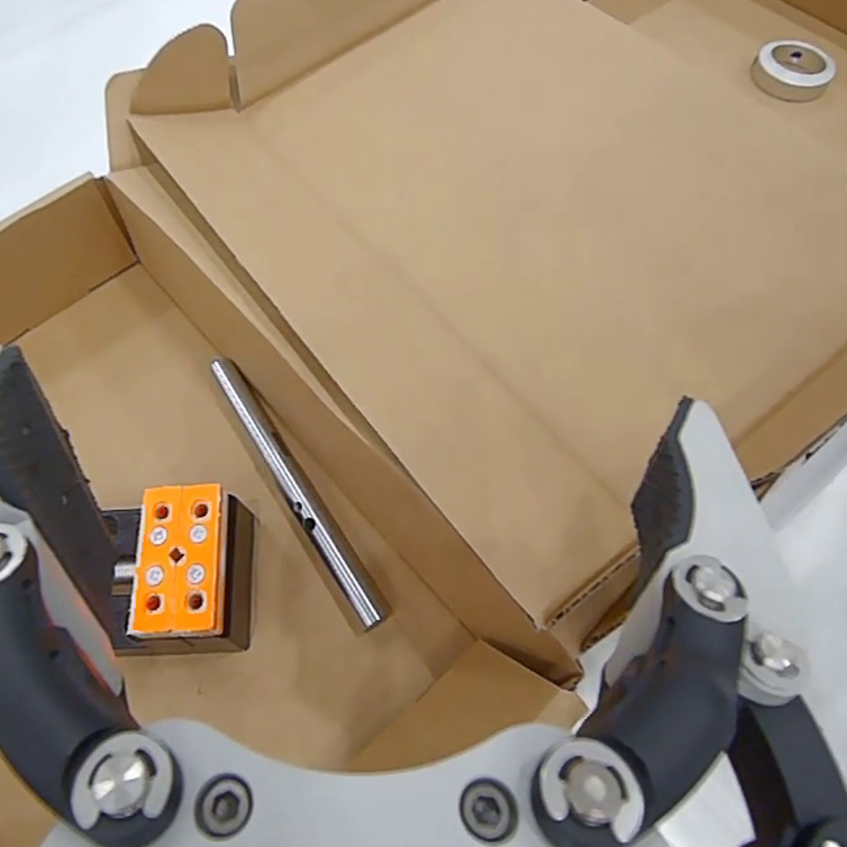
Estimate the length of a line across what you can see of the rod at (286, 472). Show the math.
Physical size: about 15.2 cm
Edges: (218, 358), (378, 625)
Size in the image = sqrt((378 - 218)^2 + (625 - 358)^2) = 311 px
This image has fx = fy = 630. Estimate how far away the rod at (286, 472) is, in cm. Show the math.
Distance = focal length * physical size / size in the image = 630 * 15.2 / 311 = 30.8 cm
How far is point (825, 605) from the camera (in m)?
0.255
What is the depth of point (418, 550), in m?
0.250
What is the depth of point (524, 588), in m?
0.200
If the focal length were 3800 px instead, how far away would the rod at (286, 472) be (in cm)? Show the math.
Distance = focal length * physical size / size in the image = 3800 * 15.2 / 311 = 185.7 cm
